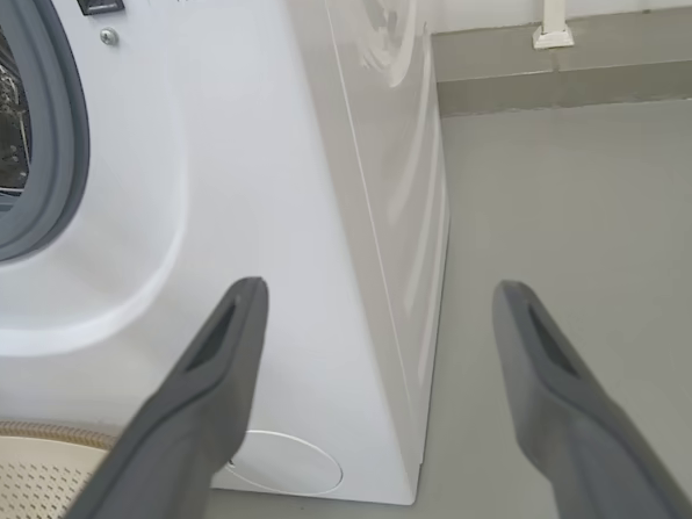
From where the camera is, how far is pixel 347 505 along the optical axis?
20.83 inches

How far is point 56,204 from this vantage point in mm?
356

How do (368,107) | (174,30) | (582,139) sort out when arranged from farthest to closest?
(582,139), (368,107), (174,30)

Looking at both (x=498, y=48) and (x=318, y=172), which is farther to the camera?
(x=498, y=48)

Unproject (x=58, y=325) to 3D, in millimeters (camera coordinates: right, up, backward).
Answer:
(-213, -49, -433)

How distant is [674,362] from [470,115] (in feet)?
1.818

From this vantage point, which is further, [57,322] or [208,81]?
[57,322]

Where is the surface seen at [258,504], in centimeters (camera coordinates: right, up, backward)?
(-8.0, -22.5, -55.1)

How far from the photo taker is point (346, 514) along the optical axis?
52.3 cm

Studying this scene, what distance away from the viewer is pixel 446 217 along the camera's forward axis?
693mm

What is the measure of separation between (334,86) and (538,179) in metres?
0.603

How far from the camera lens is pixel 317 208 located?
293 mm

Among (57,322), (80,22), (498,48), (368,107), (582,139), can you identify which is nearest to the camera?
(80,22)

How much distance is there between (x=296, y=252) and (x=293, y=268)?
13mm

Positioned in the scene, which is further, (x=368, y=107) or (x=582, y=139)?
(x=582, y=139)

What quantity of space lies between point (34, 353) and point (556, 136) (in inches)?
30.25

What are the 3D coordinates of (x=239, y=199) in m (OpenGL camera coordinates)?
(-0.055, 0.032, -0.299)

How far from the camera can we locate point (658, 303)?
1.993ft

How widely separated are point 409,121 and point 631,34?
0.710 meters

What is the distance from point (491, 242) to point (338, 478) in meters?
0.376

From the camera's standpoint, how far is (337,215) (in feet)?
0.970

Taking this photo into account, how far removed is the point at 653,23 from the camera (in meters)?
0.947

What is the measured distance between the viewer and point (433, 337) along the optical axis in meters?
0.584
